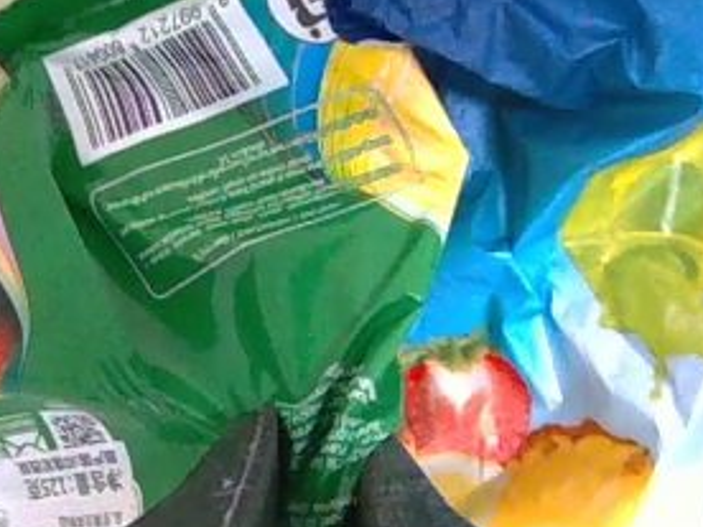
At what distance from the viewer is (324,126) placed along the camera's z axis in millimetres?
143

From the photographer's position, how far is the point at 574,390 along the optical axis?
0.526 ft

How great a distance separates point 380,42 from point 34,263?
0.060m

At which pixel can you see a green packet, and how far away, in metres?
(197, 288), 0.137 metres

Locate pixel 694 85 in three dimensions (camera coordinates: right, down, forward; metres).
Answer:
(0.051, -0.026, 0.151)

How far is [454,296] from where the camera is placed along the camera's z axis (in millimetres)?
155

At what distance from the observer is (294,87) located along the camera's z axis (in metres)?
0.146

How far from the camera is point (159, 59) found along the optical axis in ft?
0.495

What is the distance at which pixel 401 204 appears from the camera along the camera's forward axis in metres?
0.137

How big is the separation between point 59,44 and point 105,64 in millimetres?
12

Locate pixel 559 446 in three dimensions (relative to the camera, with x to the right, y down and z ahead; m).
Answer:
(0.034, 0.030, 0.161)

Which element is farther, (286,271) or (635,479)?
(635,479)

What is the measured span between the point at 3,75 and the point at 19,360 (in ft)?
0.157

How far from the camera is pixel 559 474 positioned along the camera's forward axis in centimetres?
16.1

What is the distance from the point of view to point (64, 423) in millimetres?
143
